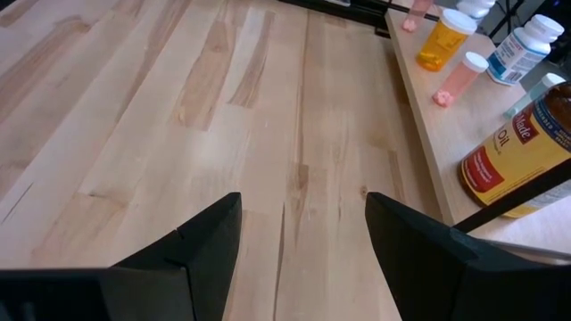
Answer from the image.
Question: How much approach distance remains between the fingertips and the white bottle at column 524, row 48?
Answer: ~30.8 cm

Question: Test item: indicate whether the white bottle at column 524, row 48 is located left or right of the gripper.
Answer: right

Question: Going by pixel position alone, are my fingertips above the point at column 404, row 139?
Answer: no

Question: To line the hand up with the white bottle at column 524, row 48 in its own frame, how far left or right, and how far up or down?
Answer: right 30.1 cm, then up 5.8 cm

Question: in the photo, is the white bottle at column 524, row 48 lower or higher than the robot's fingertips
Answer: higher

